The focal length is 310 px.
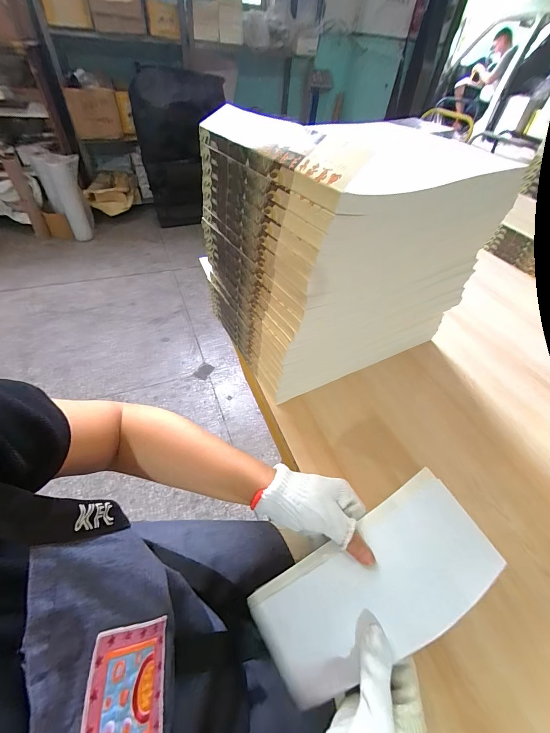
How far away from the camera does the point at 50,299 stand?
177.0cm

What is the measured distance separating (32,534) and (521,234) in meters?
1.147

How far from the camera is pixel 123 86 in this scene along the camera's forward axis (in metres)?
1.882

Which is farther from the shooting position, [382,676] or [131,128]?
[131,128]

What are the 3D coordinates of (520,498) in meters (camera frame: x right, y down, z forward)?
(0.340, 0.183, 0.429)

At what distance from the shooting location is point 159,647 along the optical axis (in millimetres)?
264

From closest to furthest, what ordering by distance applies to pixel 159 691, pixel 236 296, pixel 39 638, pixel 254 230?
pixel 39 638 < pixel 159 691 < pixel 254 230 < pixel 236 296

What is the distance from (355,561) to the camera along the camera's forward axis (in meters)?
0.311

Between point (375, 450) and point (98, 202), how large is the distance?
2.628m

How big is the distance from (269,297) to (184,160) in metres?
2.298

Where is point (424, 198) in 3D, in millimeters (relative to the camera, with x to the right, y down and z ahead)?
(160, -181, 333)

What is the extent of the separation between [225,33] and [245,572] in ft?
9.557

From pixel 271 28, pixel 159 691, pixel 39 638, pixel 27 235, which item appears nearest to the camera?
pixel 39 638

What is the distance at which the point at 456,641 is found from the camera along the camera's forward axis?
0.336 m

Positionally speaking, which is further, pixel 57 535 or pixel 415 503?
pixel 415 503

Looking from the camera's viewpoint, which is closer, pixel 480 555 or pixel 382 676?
pixel 382 676

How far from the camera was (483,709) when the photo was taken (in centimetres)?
29.9

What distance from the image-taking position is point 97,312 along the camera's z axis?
5.768 feet

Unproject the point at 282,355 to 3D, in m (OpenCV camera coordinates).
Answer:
(0.009, -0.015, 0.407)

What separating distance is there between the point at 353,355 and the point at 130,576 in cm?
42.1

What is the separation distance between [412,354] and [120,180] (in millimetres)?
2460

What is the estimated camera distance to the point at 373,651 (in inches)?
10.71

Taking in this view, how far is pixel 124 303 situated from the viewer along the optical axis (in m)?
1.804
